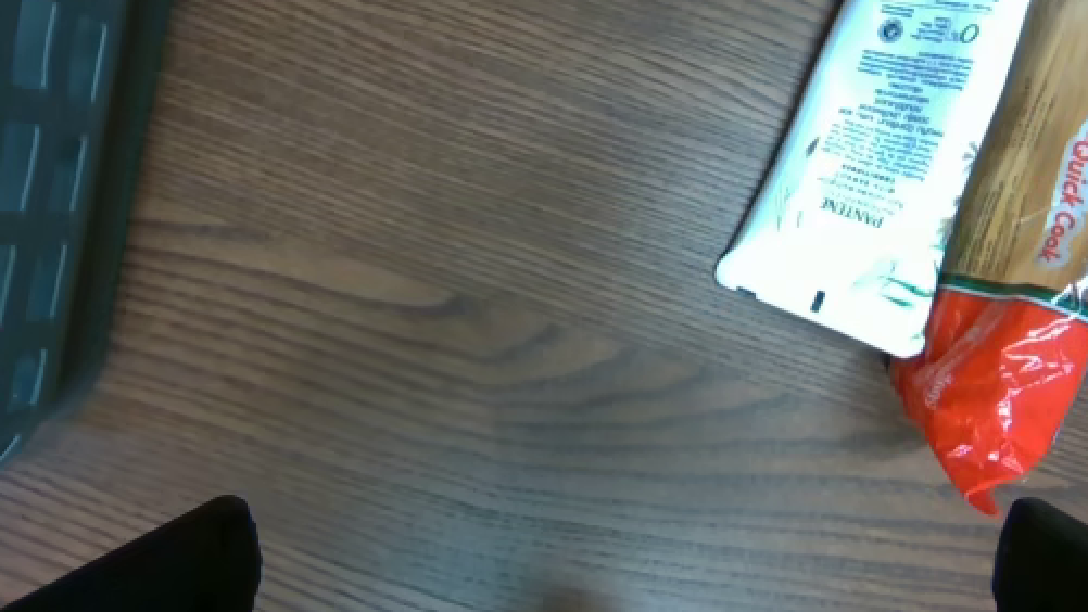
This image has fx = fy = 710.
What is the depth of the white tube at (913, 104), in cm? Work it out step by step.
True span ≈ 6.0 cm
Edge pixels: (815, 73), (986, 128)
Span in the image = √((986 − 815)² + (128 − 73)²) = 180 px
Distance from the camera = focal length × true span / span in the image = 710 × 6.0 / 180 = 23.7 cm
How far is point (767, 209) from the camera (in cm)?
25.6
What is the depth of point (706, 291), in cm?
27.1
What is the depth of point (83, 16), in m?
0.22
